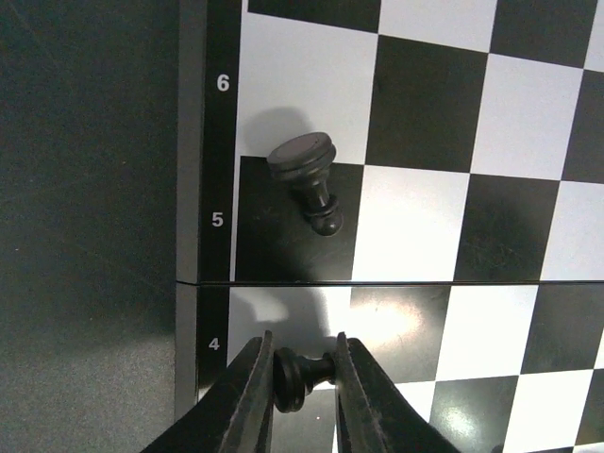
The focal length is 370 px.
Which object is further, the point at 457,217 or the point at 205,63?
the point at 457,217

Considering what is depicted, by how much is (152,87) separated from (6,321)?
7.4cm

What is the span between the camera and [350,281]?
0.101m

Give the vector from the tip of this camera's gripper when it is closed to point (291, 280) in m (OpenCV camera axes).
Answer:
(-0.004, -0.019, 0.002)

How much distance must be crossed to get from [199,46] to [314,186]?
4.0 centimetres

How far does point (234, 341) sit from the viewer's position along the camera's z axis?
98 millimetres

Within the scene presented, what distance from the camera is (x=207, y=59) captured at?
8.3cm

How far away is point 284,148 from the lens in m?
0.088

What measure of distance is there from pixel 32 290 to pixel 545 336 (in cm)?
15.6

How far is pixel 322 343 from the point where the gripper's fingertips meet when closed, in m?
0.009

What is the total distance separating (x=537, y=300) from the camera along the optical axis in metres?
0.117

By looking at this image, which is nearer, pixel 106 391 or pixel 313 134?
pixel 313 134

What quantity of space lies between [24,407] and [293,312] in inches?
3.23

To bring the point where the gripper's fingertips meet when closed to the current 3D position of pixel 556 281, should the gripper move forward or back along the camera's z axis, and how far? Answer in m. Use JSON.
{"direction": "forward", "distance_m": 0.022}

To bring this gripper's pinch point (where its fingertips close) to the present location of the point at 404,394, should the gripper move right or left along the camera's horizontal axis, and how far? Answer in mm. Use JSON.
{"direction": "right", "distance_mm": 31}

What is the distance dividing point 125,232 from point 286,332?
52 millimetres

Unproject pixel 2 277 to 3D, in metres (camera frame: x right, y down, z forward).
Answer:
(-0.079, 0.013, 0.096)

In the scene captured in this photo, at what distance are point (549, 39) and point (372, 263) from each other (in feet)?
0.255

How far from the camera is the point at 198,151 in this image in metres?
0.086

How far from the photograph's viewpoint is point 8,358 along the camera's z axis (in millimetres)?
101

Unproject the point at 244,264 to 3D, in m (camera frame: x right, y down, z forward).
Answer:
(-0.015, 0.009, 0.094)

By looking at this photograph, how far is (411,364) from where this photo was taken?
111 mm

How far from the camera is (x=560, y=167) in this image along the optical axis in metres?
0.109

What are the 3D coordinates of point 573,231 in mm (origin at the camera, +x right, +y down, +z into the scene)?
(85, 1, 115)
